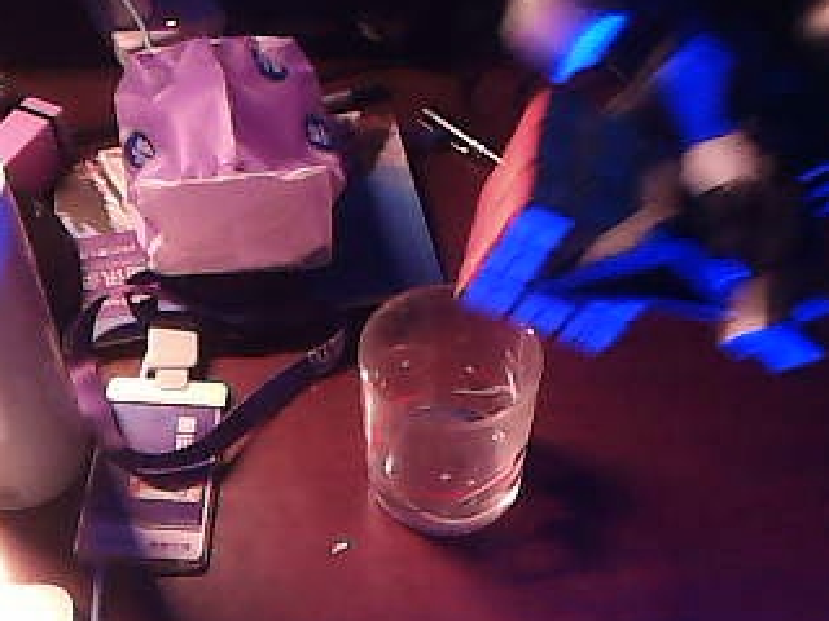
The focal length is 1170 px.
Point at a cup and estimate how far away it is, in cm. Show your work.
Pixel: (449, 373)
Edges: (363, 396), (529, 426)
Apparent span = √((529 - 363)² + (426 - 396)²) = 169 px
Real span ≈ 7.2 cm
Distance from the camera = focal length × real span / apparent span = 1170 × 7.2 / 169 = 49.8 cm
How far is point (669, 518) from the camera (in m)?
0.55
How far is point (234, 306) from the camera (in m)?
0.62
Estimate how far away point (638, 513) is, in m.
0.55
